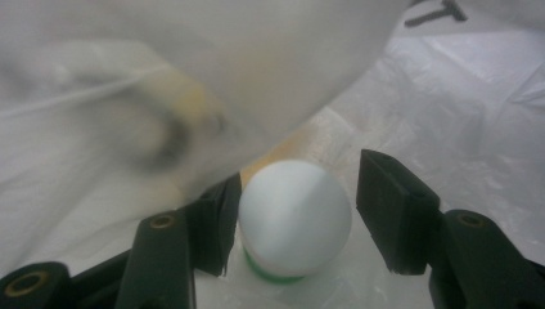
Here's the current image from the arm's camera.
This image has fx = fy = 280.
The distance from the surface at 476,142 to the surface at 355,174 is 96 millimeters.
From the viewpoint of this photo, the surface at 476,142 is 192 millimeters away.
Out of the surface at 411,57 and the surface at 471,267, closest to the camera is the surface at 471,267.
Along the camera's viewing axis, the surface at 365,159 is 93 millimeters out.
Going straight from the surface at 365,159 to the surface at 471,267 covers 45 millimeters.
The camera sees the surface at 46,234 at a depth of 122 millimeters.
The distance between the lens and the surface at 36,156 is 141 millimeters.
